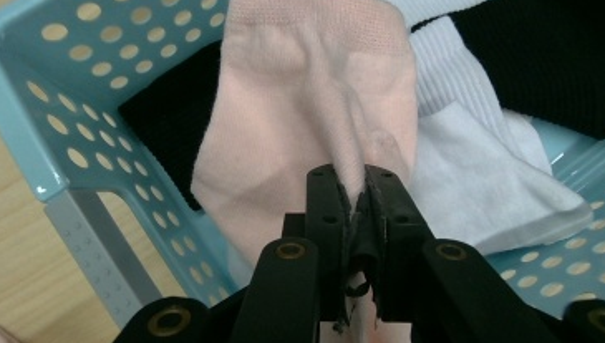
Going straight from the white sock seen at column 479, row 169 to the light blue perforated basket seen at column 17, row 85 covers 194 mm.
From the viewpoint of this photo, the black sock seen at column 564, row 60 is 183 mm away.
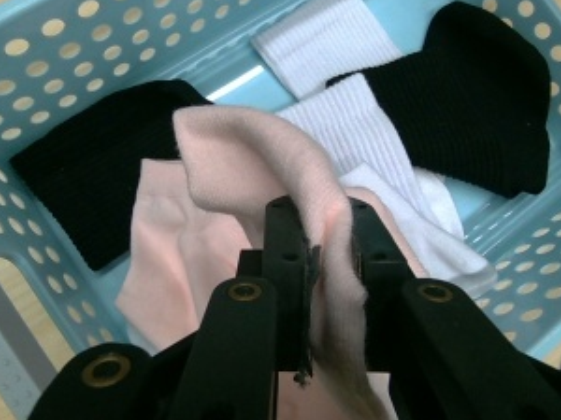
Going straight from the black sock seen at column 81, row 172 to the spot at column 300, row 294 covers 166 mm.
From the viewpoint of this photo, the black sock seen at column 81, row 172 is 204 mm away.
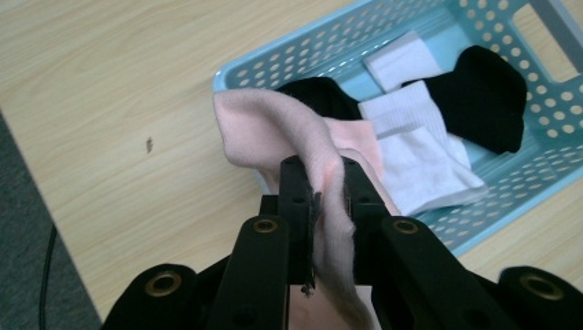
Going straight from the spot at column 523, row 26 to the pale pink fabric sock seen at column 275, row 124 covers 380 mm.
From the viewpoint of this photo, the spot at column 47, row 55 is 308 mm away.
